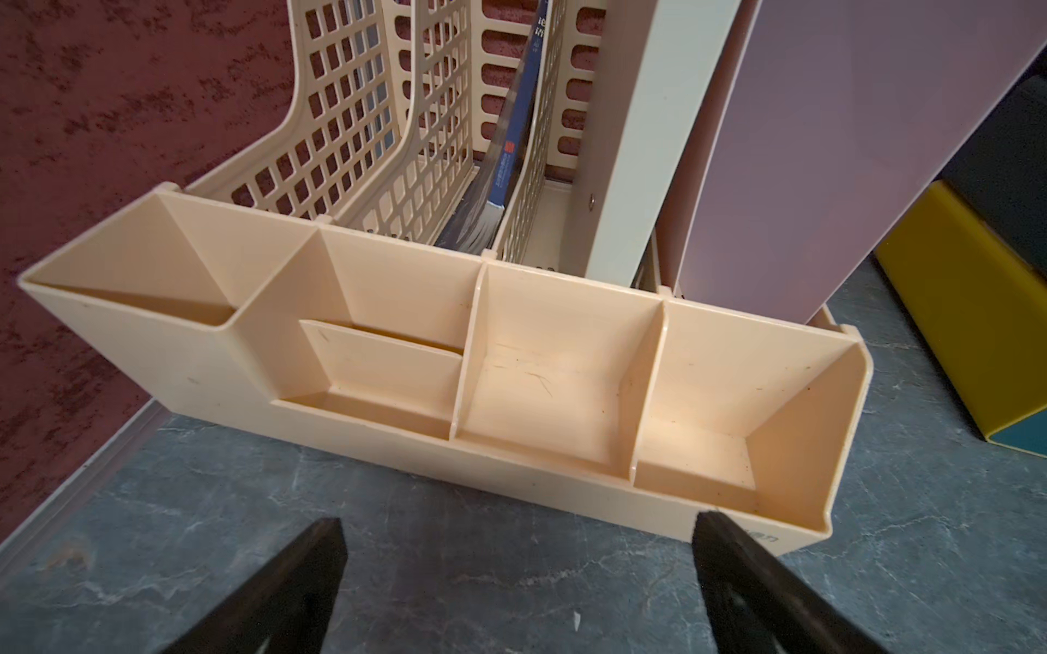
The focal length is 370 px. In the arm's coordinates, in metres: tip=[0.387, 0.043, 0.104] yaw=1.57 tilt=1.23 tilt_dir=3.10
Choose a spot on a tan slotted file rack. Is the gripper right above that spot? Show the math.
Tan slotted file rack: at (396, 453)
Where the gripper would land: (498, 600)
Offset right in the image ≈ -0.052 m
Offset up in the image ≈ 0.050 m
Image right, in the arm's axes = (cos(yaw), sin(yaw)) = (cos(1.57), sin(1.57)) = (0.001, 1.000)
Image up, in the arm's axes = (-sin(yaw), cos(yaw)) = (-1.000, 0.001)
Move = offset right * image right + offset up * image up = -0.052 * (0.001, 1.000) + 0.050 * (-1.000, 0.001) = (-0.050, -0.052) m
New position = tip + move = (0.387, 0.043) + (-0.050, -0.052) = (0.337, -0.009) m
Length of the move = sqrt((-0.050)^2 + (-0.052)^2) = 0.072 m
Lined up (within 0.02 m)? 0.072 >= 0.02, so no
